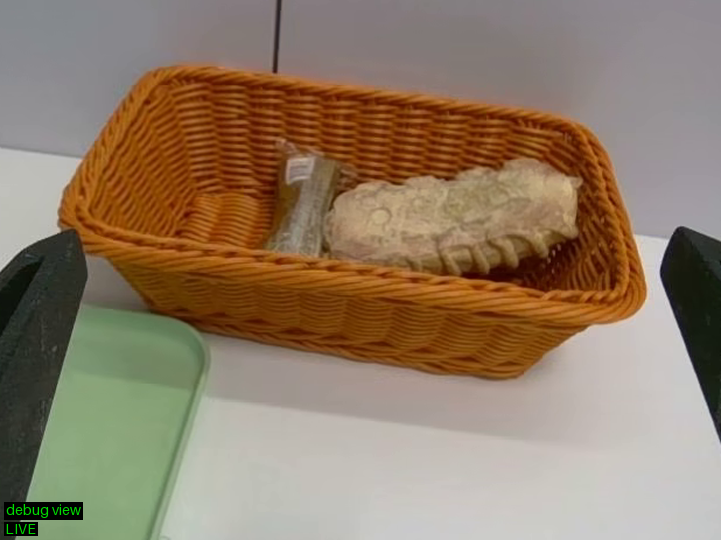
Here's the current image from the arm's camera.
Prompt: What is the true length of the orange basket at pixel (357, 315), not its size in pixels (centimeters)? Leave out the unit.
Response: 29.3

